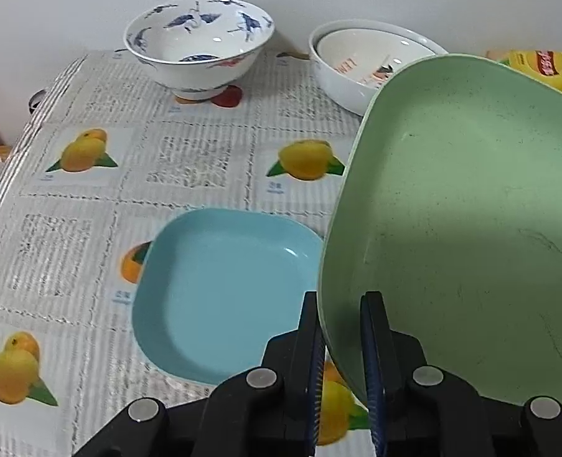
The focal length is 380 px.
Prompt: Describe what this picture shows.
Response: A black gripper holds a light green plate or tray above a table with a fruit-printed cloth, where a blue square plate and some white patterned bowls are sitting.

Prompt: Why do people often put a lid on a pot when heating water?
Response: A lid keeps the heat in, so the water boils sooner.

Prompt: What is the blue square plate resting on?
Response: The printed tablecloth

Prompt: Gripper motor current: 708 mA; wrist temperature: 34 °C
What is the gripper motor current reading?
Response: 708 mA

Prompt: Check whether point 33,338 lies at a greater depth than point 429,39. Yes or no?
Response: no

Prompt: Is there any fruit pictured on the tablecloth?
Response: Yes, there is.

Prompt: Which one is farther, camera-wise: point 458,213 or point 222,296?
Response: point 222,296

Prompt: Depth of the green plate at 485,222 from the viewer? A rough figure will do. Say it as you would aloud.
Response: one hundred thirty-six millimetres

